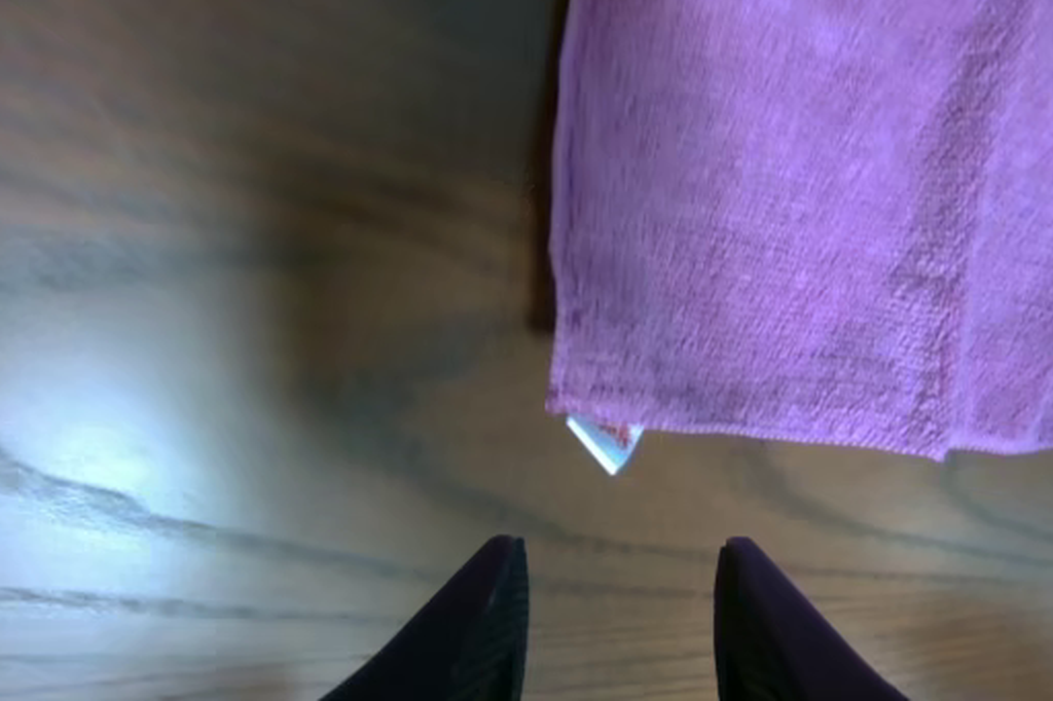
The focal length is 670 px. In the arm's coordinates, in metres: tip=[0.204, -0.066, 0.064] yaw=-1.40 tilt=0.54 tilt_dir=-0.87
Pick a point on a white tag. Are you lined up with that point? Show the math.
White tag: at (607, 440)
Spot straight below the gripper: (463, 410)
Offset right in the picture: about 0.037 m
Offset up in the picture: about -0.013 m
Picture right, in the arm's axes = (cos(yaw), sin(yaw)) = (cos(-1.40), sin(-1.40)) = (0.170, -0.985)
Picture up, in the arm's axes = (-sin(yaw), cos(yaw)) = (0.985, 0.170)
Move = offset right * picture right + offset up * picture up = 0.037 * (0.170, -0.985) + (-0.013) * (0.985, 0.170) = (-0.007, -0.039) m
Target = tip + move = (0.204, -0.066) + (-0.007, -0.039) = (0.197, -0.105) m
Distance to move = sqrt((-0.007)^2 + (-0.039)^2) = 0.040 m
Lined up (within 0.02 m)? 0.040 >= 0.02, so no
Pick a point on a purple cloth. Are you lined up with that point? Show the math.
Purple cloth: at (883, 146)
Spot straight below the gripper: (463, 410)
Offset right in the picture: about 0.130 m
Offset up in the picture: about 0.069 m
Picture right, in the arm's axes = (cos(yaw), sin(yaw)) = (cos(-1.40), sin(-1.40)) = (0.170, -0.985)
Picture up, in the arm's axes = (-sin(yaw), cos(yaw)) = (0.985, 0.170)
Move = offset right * picture right + offset up * picture up = 0.130 * (0.170, -0.985) + 0.069 * (0.985, 0.170) = (0.090, -0.116) m
Target = tip + move = (0.204, -0.066) + (0.090, -0.116) = (0.294, -0.182) m
Distance to move = sqrt(0.090^2 + (-0.116)^2) = 0.147 m
Lined up (within 0.02 m)? 0.147 >= 0.02, so no
